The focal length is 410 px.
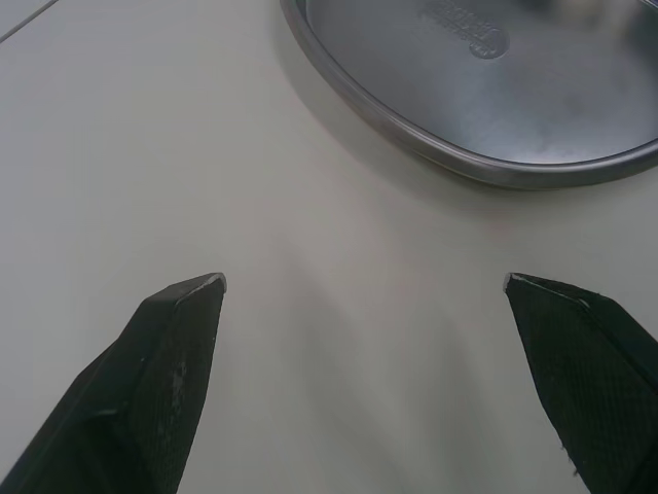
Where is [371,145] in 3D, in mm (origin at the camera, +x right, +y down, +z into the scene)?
(16, -41, 162)

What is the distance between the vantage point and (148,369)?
0.060 metres

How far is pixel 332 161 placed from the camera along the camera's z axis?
164mm

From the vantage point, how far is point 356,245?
0.493ft

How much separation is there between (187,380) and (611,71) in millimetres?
178

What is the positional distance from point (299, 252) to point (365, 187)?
36mm

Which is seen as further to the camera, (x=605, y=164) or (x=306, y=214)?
(x=306, y=214)

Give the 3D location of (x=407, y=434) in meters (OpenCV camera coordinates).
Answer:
(0.024, 0.059, 0.129)

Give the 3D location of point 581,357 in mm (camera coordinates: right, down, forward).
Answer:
(45, 19, 72)

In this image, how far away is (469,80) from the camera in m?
0.162

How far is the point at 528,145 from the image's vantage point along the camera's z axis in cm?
14.9

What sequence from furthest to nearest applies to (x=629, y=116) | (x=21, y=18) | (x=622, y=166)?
(x=21, y=18), (x=629, y=116), (x=622, y=166)

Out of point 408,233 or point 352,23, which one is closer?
point 408,233

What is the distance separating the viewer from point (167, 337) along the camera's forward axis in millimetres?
66

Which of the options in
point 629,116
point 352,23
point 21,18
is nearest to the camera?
point 629,116

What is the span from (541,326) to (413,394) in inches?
2.31

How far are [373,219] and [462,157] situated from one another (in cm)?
3.9

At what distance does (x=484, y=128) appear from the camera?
15.5cm

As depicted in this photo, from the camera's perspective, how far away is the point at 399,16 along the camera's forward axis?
0.177 metres

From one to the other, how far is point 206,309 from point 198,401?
0.061ft

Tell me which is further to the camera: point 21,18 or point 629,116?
point 21,18

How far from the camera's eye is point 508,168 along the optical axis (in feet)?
0.415
